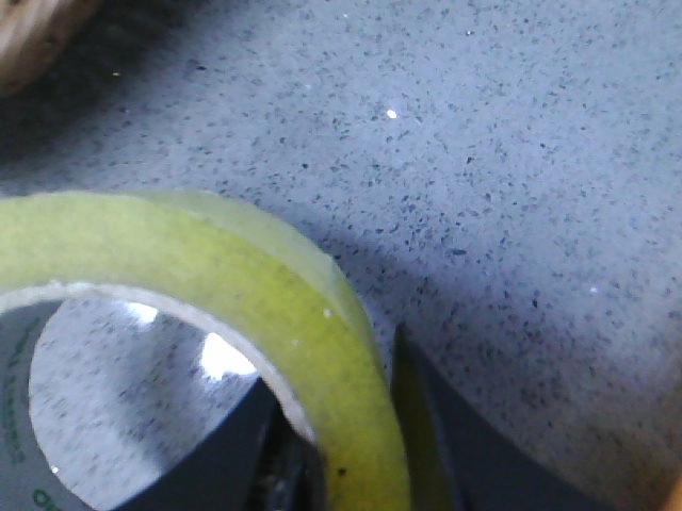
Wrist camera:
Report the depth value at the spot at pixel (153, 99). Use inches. Around 8.4 inches.
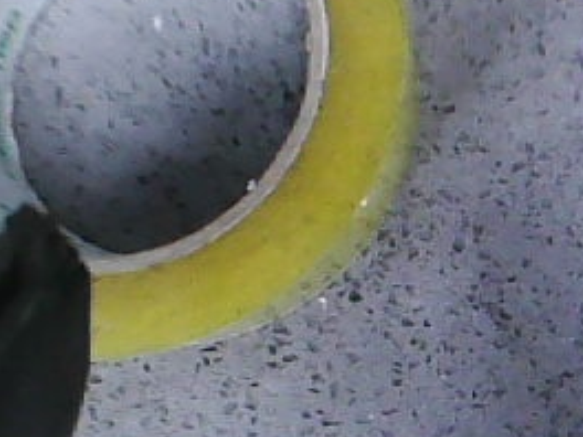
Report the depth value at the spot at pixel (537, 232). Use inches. Around 9.1 inches.
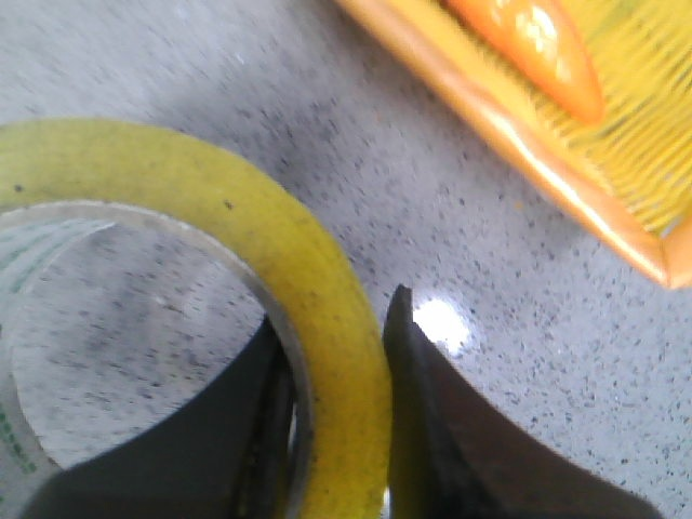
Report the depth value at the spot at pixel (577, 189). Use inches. Around 6.1 inches.
